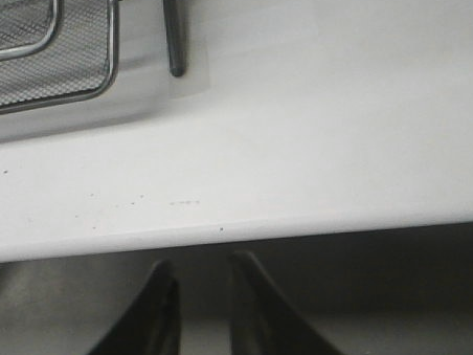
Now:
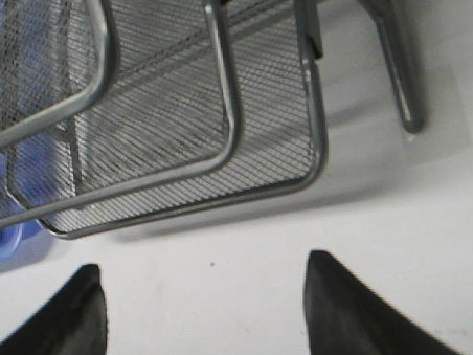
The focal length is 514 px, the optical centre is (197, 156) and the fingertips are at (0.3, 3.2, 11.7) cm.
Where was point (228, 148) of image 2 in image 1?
[48, 35]
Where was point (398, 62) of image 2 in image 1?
[173, 28]
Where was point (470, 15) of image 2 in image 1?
[221, 8]
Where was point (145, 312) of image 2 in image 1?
out of view
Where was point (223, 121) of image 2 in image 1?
[48, 13]
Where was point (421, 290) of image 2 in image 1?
[165, 178]
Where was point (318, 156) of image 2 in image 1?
[110, 71]
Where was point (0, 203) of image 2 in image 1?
out of view
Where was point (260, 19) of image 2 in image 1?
out of view
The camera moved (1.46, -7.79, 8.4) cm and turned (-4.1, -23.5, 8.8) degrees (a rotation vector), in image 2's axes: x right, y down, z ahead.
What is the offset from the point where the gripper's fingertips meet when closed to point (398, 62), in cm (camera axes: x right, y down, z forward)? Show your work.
Same point in image 1: (173, 28)
Lens distortion: small
Corrected for the turn = (173, 28) rotated by (4.1, 23.5, -8.8) degrees = (369, -33)
Shift in y = -33 - 62 = -95 px
Pixels from centre = -33 - 156 = -189 px
Depth = (focal length * move down - pixels from centre * move ahead) / shift = (514 * (-7.79) - (-189) * 8.4) / (-95) = (-4004.06 - (-1587.6)) / (-95) = -2416.46 / (-95) = 25.4 cm
Right of the camera = (x - centre x) * depth / focal length = (398 - 197) * 25.4 / 514 = 9.9 cm
Down from the camera = (y - centre y) * depth / focal length = (62 - 156) * 25.4 / 514 = -4.6 cm
Offset = (right, down, depth) - fingertips = (9.9, -4.6, 25.4) - (0.3, 3.2, 11.7) = (9.6, -7.8, 13.7) cm
Would the fingertips close on that exact spot? no
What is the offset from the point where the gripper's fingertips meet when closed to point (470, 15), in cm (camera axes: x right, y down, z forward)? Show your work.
Same point in image 1: (221, 8)
Lens distortion: small
Corrected for the turn = (221, 8) rotated by (4.1, 23.5, -8.8) degrees = (422, -71)
Shift in y = -71 - 15 = -86 px
Pixels from centre = -71 - 156 = -227 px
Depth = (focal length * move down - pixels from centre * move ahead) / shift = (514 * (-7.79) - (-227) * 8.4) / (-86) = (-4004.06 - (-1906.8)) / (-86) = -2097.26 / (-86) = 24.4 cm
Right of the camera: about 12.8 cm
Down from the camera: about -6.6 cm
Offset = (right, down, depth) - fingertips = (12.8, -6.6, 24.4) - (0.3, 3.2, 11.7) = (12.5, -9.8, 12.7) cm
Would the fingertips close on that exact spot? no
